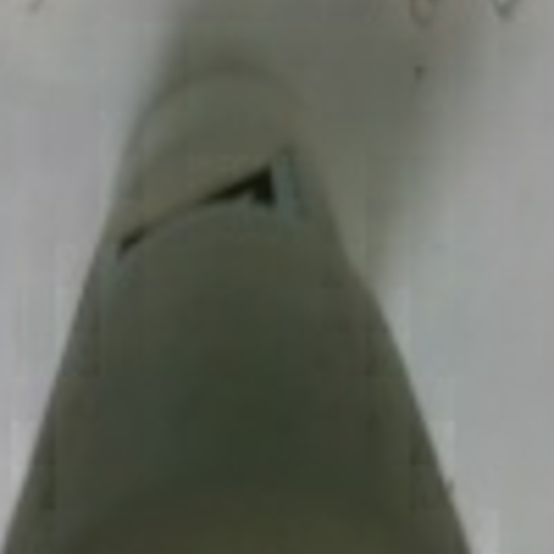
[request] Depth estimate for pixel [462, 240], please.
1: 14 millimeters 2: 31 millimeters 3: 68 millimeters 4: 148 millimeters
[reply] 4
[request] How far back from the lens is pixel [434, 362]?
1: 151 millimeters 2: 96 millimeters
[reply] 1
[request] Please give distance of pixel [218, 85] from pixel [157, 102].
[reply] 10 millimeters
[request] What's the camera's distance to pixel [268, 85]?
1: 73 millimeters 2: 142 millimeters
[reply] 2
[request] Is pixel [517, 41] more than 210 millimeters from where the picture was taken?
1: Yes 2: No
[reply] 2
[request] For the log: distance between pixel [24, 396] and pixel [517, 41]?
1: 89 millimeters 2: 43 millimeters
[reply] 1
[request] How far back from the lens is pixel [24, 396]?
1: 84 millimeters 2: 48 millimeters 3: 261 millimeters 4: 148 millimeters
[reply] 4
[request] Is distance camera to pixel [218, 85] smaller than 82 millimeters?
1: Yes 2: No
[reply] 2
